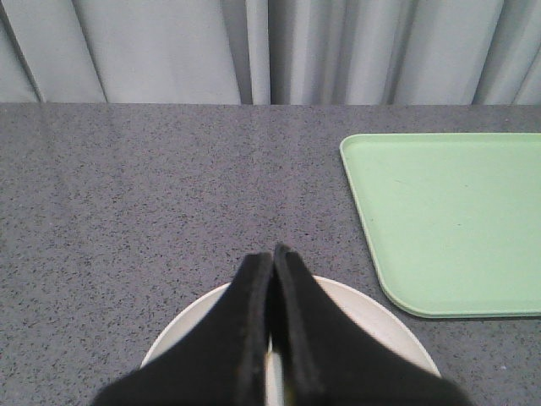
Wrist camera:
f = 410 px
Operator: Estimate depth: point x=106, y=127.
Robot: ~55.5 centimetres
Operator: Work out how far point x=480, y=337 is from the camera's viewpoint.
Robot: ~32.4 centimetres
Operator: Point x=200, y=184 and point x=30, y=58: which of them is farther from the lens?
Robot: Point x=30, y=58
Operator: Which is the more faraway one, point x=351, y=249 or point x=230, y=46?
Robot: Point x=230, y=46
